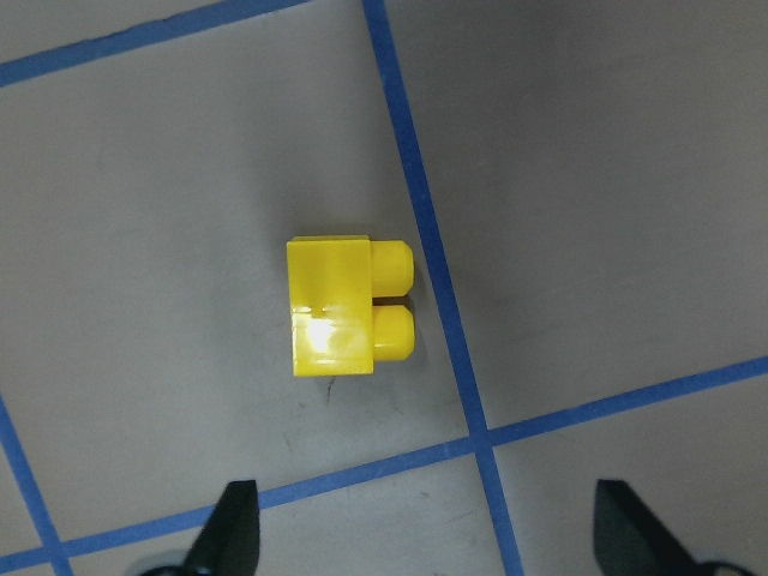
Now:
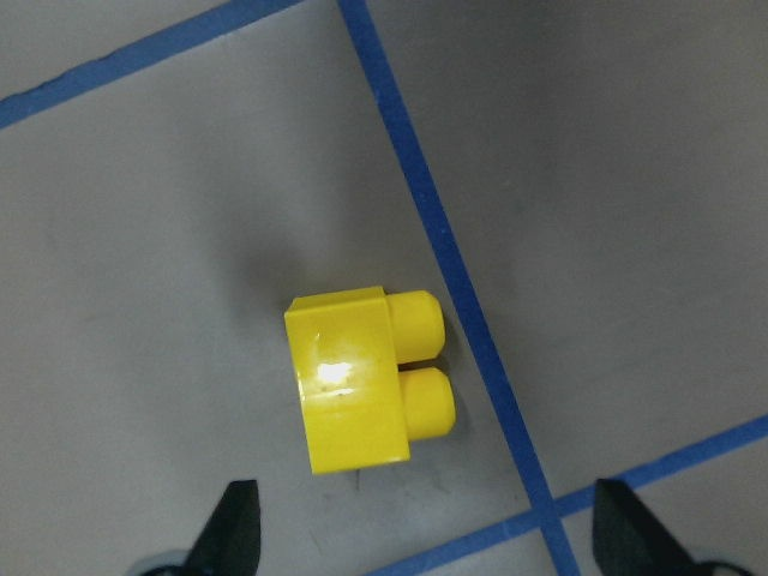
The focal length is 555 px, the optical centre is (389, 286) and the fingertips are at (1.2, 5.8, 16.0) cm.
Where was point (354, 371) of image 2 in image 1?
[337, 298]
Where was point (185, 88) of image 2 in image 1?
[229, 52]
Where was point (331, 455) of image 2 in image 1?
[311, 363]
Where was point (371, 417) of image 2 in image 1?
[346, 336]
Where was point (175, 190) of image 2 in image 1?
[210, 135]
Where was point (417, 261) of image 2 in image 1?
[398, 216]
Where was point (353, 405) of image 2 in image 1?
[333, 325]
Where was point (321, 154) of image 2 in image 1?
[332, 120]
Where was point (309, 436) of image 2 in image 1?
[294, 345]
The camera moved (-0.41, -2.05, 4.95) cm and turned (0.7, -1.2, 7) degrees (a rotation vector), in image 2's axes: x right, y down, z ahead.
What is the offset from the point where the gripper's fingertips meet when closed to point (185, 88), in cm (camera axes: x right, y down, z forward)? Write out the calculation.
In image 1: (229, 52)
Lens distortion: small
Without the rotation = (229, 52) rotated by (-0.7, 1.2, -7) degrees = (216, 82)
Shift in x = 216 - 185 = 31 px
Pixels from centre = 216 - 389 = -173 px
Depth = (focal length * move right - pixels from centre * move ahead) / shift = (555 * (-0.41) - (-173) * 4.95) / 31 = (-227.55 - (-856.35)) / 31 = 628.8 / 31 = 20.3 cm
Right of the camera = (x - centre x) * depth / focal length = (185 - 389) * 20.3 / 555 = -7.5 cm
Down from the camera = (y - centre y) * depth / focal length = (88 - 286) * 20.3 / 555 = -7.2 cm
Offset = (right, down, depth) - fingertips = (-7.5, -7.2, 20.3) - (1.2, 5.8, 16.0) = (-8.7, -13.0, 4.3) cm
Between the fingers? no
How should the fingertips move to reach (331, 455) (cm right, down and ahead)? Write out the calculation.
In image 1: (311, 363)
Lens distortion: small
Without the rotation = (311, 363) rotated by (-0.7, 1.2, -7) degrees = (333, 378)
Shift in y = 378 - 455 = -77 px
Pixels from centre = 378 - 286 = 92 px
Depth = (focal length * move down - pixels from centre * move ahead) / shift = (555 * (-2.05) - 92 * 4.95) / (-77) = (-1137.75 - 455.4) / (-77) = -1593.15 / (-77) = 20.7 cm
Right of the camera = (x - centre x) * depth / focal length = (331 - 389) * 20.7 / 555 = -2.2 cm
Down from the camera = (y - centre y) * depth / focal length = (455 - 286) * 20.7 / 555 = 6.3 cm
Offset = (right, down, depth) - fingertips = (-2.2, 6.3, 20.7) - (1.2, 5.8, 16.0) = (-3.4, 0.5, 4.7) cm
Between the fingers? no
